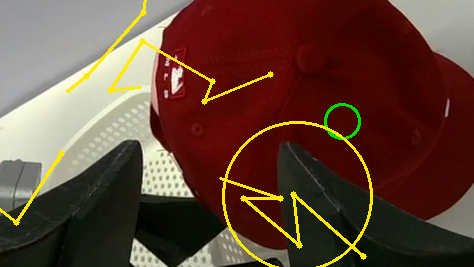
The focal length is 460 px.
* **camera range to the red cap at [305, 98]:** 237 mm.
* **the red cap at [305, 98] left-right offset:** Right by 52 mm.
